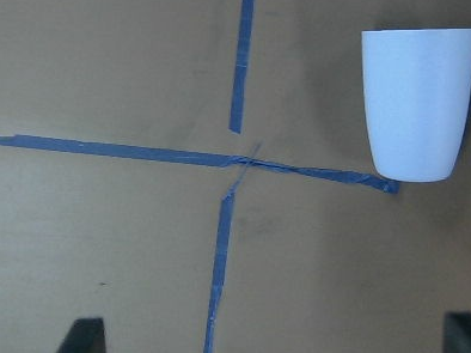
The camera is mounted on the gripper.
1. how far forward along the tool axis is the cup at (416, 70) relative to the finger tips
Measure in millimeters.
about 226 mm
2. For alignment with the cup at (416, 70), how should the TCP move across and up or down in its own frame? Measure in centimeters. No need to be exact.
11 cm to the right / 7 cm up
